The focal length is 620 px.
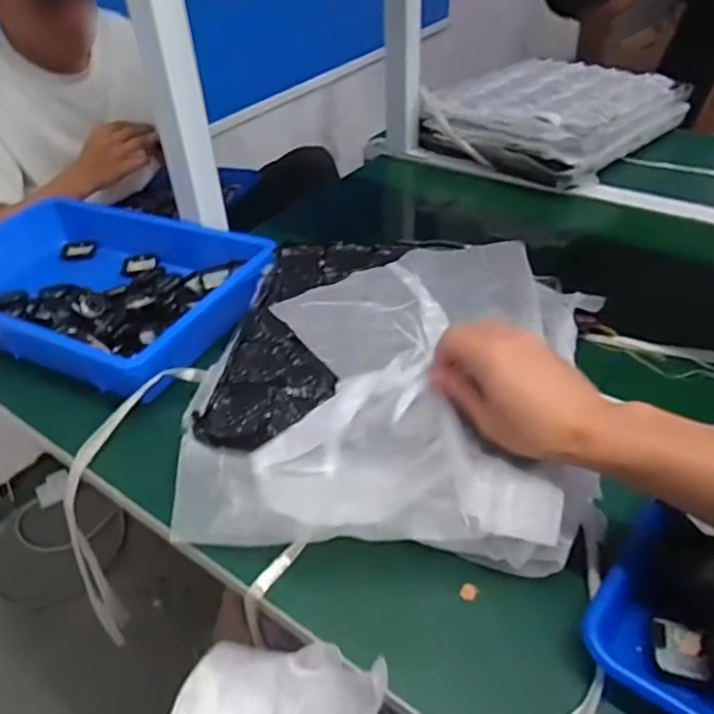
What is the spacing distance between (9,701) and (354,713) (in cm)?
102.2

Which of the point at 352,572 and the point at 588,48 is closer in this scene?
the point at 352,572

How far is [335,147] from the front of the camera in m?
1.802

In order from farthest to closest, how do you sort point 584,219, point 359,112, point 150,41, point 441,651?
point 359,112
point 584,219
point 150,41
point 441,651

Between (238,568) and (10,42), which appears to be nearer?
(238,568)

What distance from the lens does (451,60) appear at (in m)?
2.152

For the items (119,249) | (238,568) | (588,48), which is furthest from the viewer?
(588,48)

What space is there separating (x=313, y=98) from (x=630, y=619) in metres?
1.613

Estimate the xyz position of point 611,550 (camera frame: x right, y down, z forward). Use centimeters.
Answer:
(18.1, 13.8, 43.7)

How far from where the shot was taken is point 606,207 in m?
0.874

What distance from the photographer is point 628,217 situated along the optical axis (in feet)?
2.887

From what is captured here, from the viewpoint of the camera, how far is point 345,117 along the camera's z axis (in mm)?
1738

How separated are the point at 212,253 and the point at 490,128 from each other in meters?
0.470

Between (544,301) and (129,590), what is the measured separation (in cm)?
99.5

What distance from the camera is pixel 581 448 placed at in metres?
0.383

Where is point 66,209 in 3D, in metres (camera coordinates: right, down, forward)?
(-0.382, -0.192, 0.806)

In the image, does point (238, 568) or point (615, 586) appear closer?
point (615, 586)

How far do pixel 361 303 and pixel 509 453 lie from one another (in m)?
0.214

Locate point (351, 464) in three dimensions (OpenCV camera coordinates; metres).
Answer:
(-0.004, 0.076, 0.427)

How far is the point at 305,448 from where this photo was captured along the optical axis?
16.72 inches

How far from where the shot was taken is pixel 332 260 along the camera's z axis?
633 mm

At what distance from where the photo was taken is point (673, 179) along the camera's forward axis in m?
0.962

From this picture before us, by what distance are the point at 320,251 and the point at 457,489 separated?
331mm
